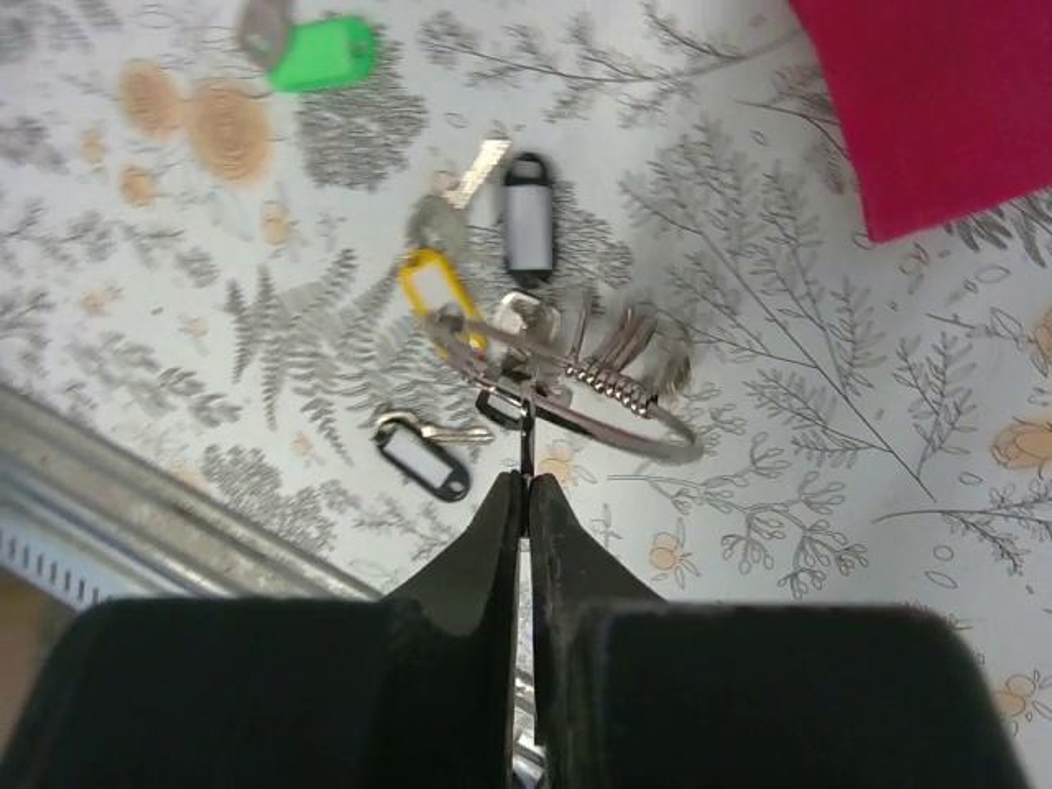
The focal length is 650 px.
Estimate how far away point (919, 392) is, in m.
0.22
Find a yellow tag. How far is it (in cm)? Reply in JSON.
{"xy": [433, 286], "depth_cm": 25.3}
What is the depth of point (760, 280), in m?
0.22
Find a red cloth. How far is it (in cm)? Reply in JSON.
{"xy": [941, 83], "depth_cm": 17.3}
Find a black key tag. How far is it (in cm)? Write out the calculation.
Location: (528, 179)
Edge pixels: (526, 153), (531, 283)
Size in pixels = √((531 - 526)² + (283 - 153)²) = 130 px
Physical size ≈ 4.6 cm
Depth = focal length × physical size / size in pixels = 650 × 4.6 / 130 = 23.0 cm
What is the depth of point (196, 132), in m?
0.27
